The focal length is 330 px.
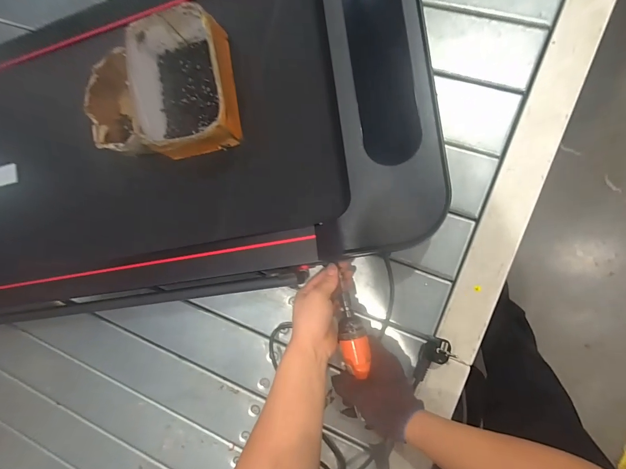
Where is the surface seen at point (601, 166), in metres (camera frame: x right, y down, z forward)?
(0.980, -0.227, 1.087)

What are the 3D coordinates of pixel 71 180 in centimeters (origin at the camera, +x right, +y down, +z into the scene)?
(-80.9, -17.9, 114.3)

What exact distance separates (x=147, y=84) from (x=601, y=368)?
1.513m

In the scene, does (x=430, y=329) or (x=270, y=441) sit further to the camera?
(x=430, y=329)

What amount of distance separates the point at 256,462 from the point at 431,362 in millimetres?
289

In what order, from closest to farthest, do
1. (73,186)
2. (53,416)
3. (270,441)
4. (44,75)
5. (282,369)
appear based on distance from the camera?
1. (270,441)
2. (282,369)
3. (53,416)
4. (44,75)
5. (73,186)

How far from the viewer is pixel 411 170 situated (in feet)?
1.351

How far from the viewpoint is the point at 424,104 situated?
413 millimetres

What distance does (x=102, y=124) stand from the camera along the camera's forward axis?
525mm

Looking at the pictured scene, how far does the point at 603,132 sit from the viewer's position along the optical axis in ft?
3.513

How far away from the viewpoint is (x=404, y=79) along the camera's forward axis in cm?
42.4

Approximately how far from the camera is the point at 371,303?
1.729 ft

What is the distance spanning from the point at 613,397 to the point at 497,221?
1.086 metres

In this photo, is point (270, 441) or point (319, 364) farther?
point (319, 364)

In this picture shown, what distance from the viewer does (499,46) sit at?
0.508 metres

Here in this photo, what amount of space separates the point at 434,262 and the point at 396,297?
0.081m

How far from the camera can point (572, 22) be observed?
1.584ft

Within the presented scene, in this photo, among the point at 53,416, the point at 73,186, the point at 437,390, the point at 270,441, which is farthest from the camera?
the point at 73,186

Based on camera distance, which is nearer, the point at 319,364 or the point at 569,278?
the point at 319,364

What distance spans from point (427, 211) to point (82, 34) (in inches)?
47.55

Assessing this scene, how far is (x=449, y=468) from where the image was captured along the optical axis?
1.167 ft

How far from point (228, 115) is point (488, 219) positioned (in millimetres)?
409

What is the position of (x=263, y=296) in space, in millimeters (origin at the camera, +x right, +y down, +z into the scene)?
(-85, 109, 570)
